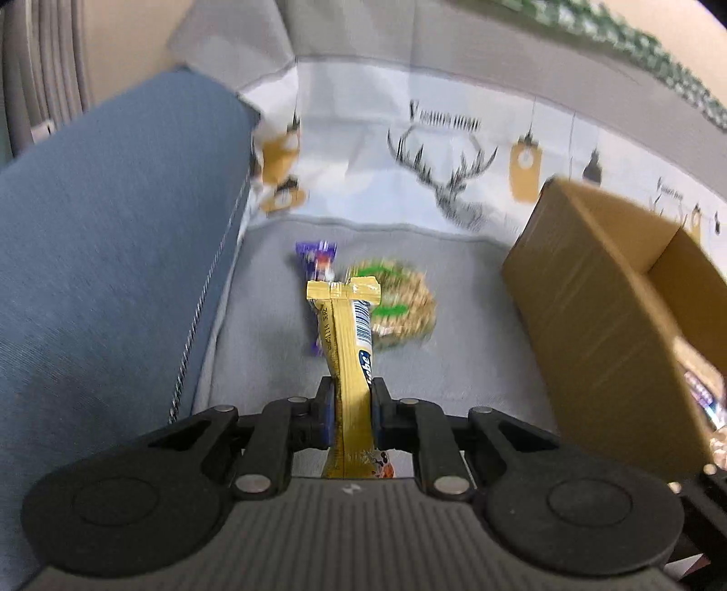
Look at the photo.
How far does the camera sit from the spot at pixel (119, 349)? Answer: The spot at pixel (119, 349) sits about 12.3cm away.
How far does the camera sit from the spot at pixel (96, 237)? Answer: The spot at pixel (96, 237) sits about 12.3cm away.
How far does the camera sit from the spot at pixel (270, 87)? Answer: The spot at pixel (270, 87) sits about 32.8cm away.
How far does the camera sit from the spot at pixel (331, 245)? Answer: The spot at pixel (331, 245) sits about 31.4cm away.
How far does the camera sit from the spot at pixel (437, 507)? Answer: The spot at pixel (437, 507) sits about 5.3cm away.
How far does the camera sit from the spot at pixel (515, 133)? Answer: The spot at pixel (515, 133) sits about 46.2cm away.
